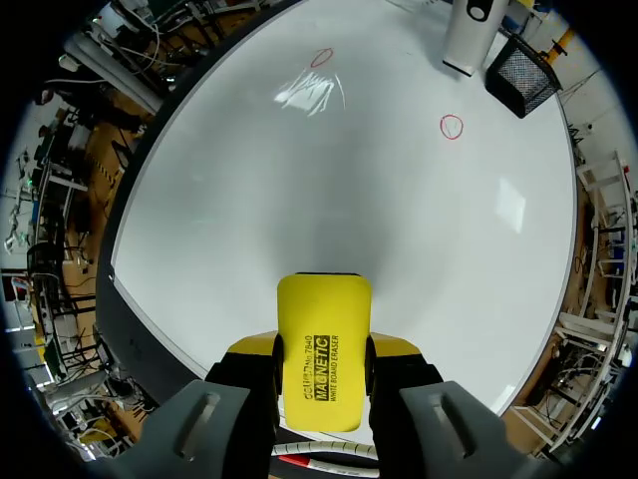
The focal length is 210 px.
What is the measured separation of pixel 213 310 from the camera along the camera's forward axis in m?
0.167

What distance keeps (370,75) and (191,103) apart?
221 mm

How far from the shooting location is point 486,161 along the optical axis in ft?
0.506

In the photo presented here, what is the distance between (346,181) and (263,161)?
0.075 meters

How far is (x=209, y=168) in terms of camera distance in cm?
17.5

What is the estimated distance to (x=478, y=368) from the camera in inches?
5.70

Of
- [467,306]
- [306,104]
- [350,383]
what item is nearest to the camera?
[350,383]

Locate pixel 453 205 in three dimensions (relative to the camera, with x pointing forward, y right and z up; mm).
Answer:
(156, 112, 34)

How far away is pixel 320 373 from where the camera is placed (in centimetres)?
9.1

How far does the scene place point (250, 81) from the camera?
0.587ft

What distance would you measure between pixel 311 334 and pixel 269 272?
0.084 meters

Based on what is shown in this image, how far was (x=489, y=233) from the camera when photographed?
152mm

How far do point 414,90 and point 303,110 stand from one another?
0.121 m

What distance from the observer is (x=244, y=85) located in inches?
7.05

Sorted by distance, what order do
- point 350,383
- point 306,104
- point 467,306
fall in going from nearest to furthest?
point 350,383 → point 467,306 → point 306,104

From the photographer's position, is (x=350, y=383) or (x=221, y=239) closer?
(x=350, y=383)

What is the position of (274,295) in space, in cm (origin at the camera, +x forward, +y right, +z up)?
(16.4, -4.0, -4.2)

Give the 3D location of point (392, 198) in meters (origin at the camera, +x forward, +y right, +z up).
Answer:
(0.161, 0.055, 0.037)

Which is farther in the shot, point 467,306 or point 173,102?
point 173,102

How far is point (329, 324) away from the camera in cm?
9.3

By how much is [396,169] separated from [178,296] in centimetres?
23.8

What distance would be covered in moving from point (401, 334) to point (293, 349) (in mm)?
103

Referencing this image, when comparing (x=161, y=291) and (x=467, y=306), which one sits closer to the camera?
(x=467, y=306)
